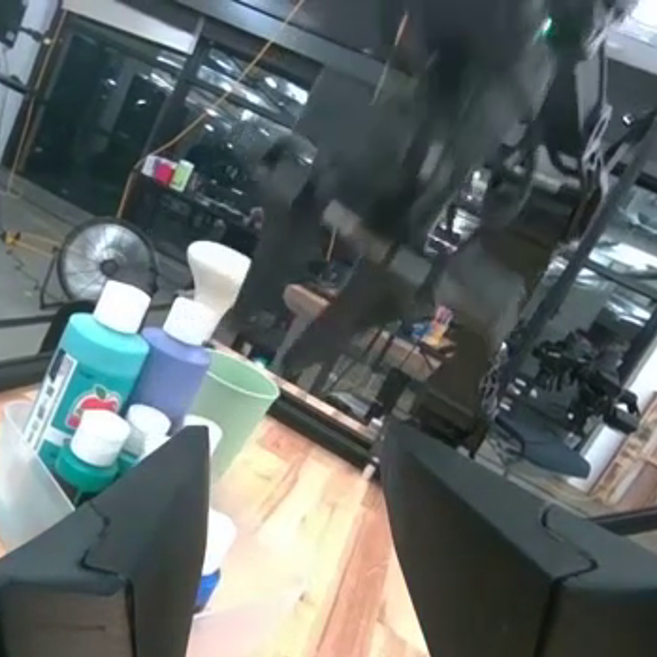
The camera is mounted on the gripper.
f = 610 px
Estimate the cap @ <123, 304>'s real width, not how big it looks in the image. 0.028 m
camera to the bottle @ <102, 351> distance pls 0.338 m
